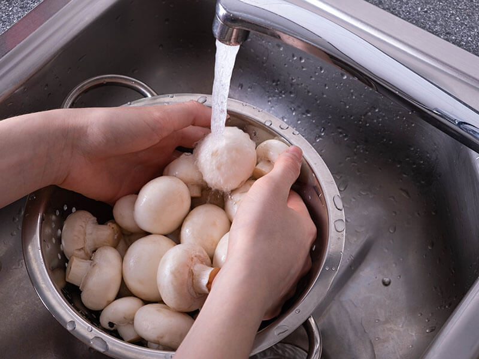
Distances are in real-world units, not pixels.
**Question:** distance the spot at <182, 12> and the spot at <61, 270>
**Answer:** around 289 millimetres

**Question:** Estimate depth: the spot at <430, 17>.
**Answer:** around 605 millimetres

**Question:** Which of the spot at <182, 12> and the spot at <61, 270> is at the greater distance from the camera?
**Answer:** the spot at <182, 12>

